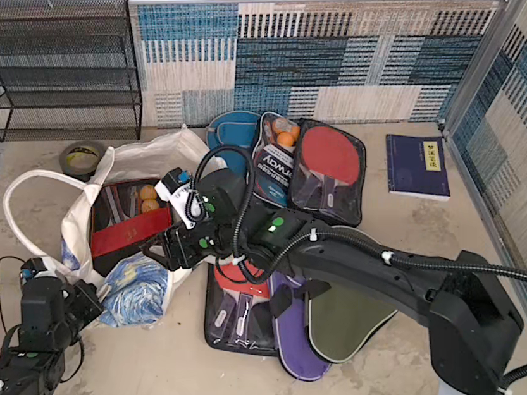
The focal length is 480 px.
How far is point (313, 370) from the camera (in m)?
0.827
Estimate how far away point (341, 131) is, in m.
1.167
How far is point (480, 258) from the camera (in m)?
0.496
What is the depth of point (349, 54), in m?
1.113
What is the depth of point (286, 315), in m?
0.877
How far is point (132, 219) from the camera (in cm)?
101.5
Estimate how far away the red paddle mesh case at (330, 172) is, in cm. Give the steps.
True size ≈ 17.4 cm
Endpoints: (293, 166), (366, 177)
Size in pixels = sqrt((366 - 293)^2 + (177 - 166)^2) = 74 px
Distance = focal length * true size / size in pixels = 480 * 17.4 / 74 = 112.9 cm
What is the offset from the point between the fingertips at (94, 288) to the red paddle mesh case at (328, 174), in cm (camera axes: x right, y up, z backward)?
48.5, 21.5, -16.7
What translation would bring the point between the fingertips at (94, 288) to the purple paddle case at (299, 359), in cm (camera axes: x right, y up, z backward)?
37.2, -10.8, 7.0
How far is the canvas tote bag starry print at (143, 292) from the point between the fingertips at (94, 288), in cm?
11.6
